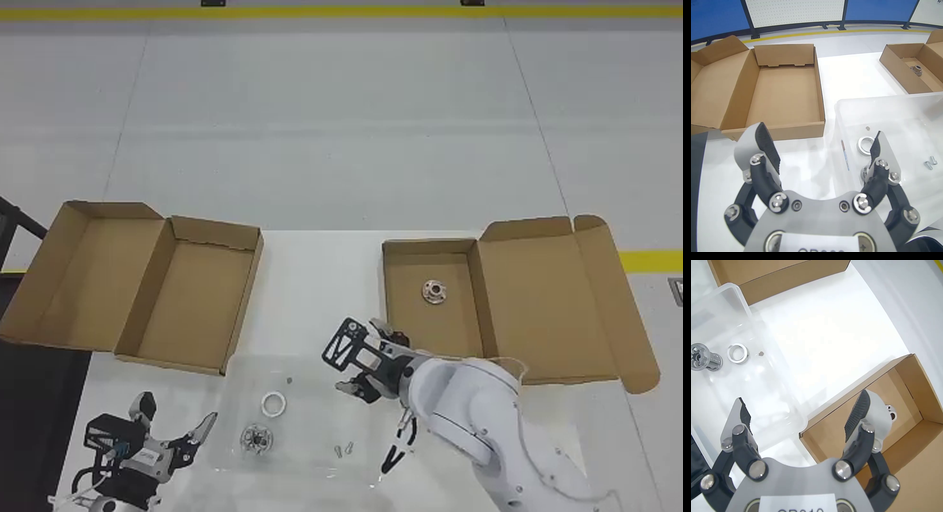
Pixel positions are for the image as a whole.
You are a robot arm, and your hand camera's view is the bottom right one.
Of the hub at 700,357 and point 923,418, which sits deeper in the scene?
The farther one is point 923,418.
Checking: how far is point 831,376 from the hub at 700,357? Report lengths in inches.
About 11.6 inches.
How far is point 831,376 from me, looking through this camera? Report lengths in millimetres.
304 millimetres or so.
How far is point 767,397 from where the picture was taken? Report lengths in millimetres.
278 millimetres.
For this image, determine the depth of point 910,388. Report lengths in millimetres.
Around 315 millimetres.
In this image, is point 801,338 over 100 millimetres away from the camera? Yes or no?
yes
